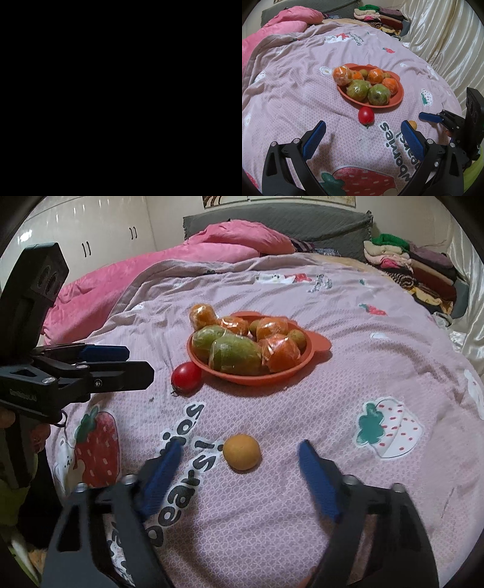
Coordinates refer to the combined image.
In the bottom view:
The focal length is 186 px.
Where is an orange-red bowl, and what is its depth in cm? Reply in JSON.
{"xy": [304, 361], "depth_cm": 16.3}
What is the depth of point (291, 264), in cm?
55.0
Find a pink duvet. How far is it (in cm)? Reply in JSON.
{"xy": [211, 247], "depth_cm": 52.9}
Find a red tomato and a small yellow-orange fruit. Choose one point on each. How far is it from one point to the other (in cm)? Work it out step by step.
Red tomato: at (187, 378), depth ≈ 17.6 cm
Small yellow-orange fruit: at (242, 451), depth ≈ 12.3 cm
Difference in the image plane ≈ 7.7 cm
Depth difference = 17.6 - 12.3 = 5.3 cm
Straight-line distance = √(difference in the image plane² + depth difference²) = √(7.7² + 5.3²) = 9.3 cm
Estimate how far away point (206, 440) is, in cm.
14.4
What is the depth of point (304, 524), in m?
0.09
